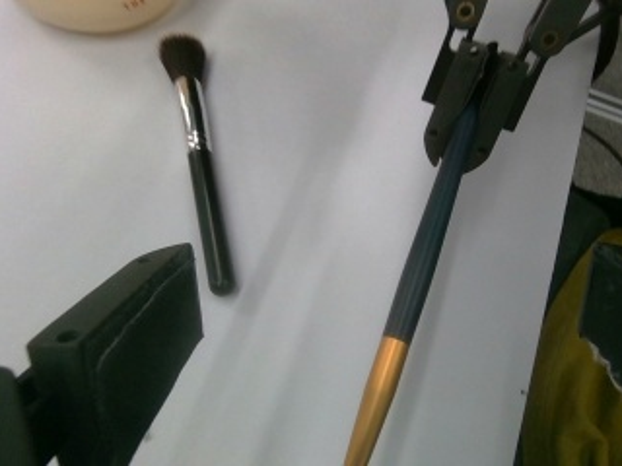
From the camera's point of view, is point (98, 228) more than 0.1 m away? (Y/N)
Y
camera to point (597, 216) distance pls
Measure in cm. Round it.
30 cm
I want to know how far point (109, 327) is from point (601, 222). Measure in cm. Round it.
35 cm
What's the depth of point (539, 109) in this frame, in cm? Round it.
25 cm
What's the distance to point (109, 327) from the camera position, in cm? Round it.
7 cm
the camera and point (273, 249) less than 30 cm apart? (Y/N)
Y
